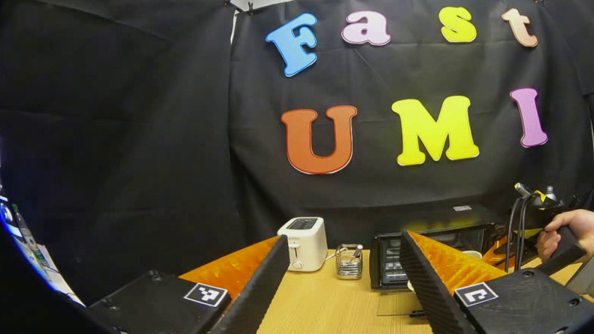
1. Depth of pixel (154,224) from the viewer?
Measured from the camera, pixel (154,224) is 69.6cm away.
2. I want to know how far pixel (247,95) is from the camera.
Along the camera's viewing axis, pixel (247,95) is 98.1cm out.
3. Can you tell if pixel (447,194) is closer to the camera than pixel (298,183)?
yes
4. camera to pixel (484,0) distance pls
The distance from the camera to pixel (484,0) is 64.1cm.
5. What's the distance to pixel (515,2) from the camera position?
The distance between the lens and pixel (515,2) is 54.1cm.
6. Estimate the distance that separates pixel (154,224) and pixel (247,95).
The vector from pixel (154,224) to pixel (247,95) has a length of 69.8cm.
